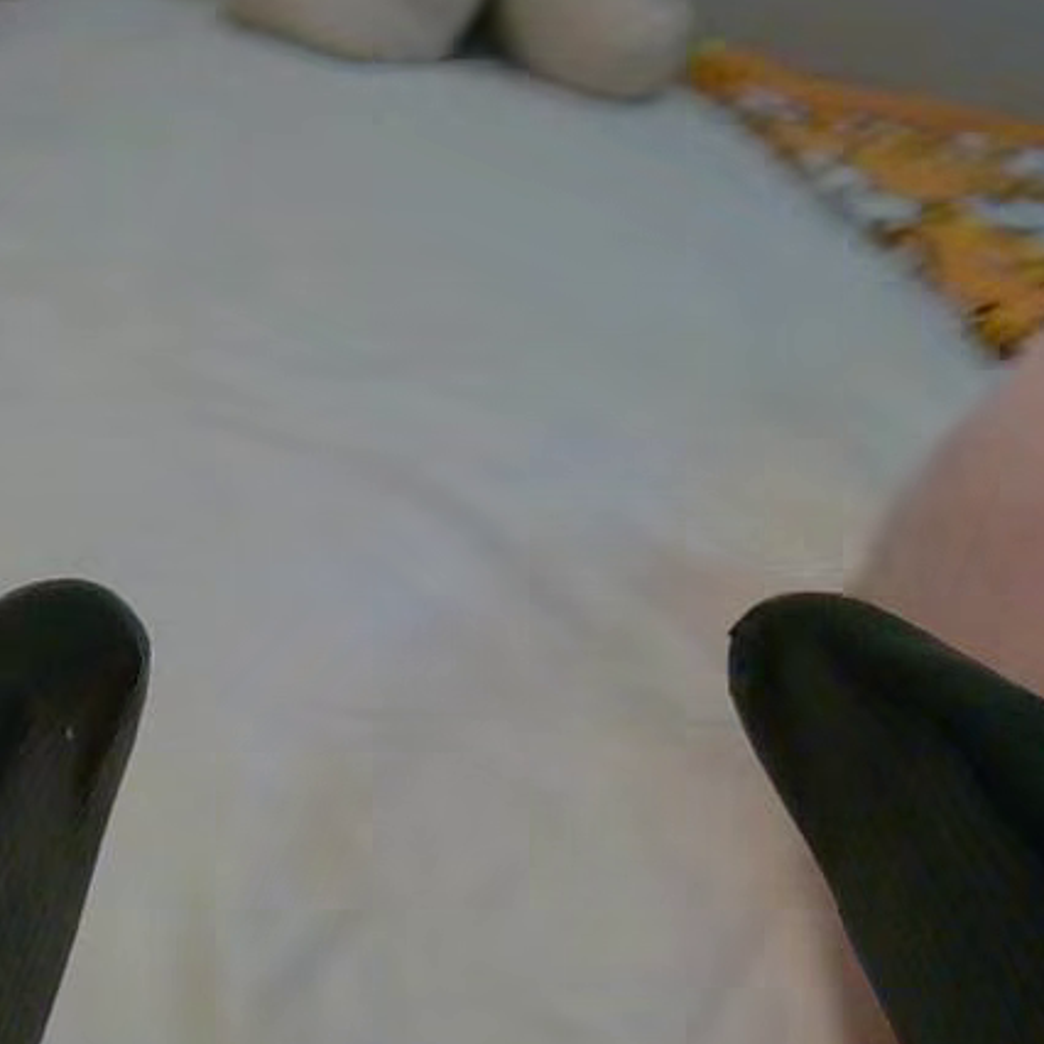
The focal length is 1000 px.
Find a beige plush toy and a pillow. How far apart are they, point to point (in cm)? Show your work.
Beige plush toy: at (604, 30), depth ≈ 100.5 cm
Pillow: at (376, 15), depth ≈ 96.7 cm
Difference in the image plane ≈ 23.0 cm
Depth difference = 100.5 - 96.7 = 3.8 cm
Straight-line distance = √(difference in the image plane² + depth difference²) = √(23.0² + 3.8²) = 23.3 cm
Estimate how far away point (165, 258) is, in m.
0.553
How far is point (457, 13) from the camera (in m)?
1.016
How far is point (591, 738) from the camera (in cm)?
33.7
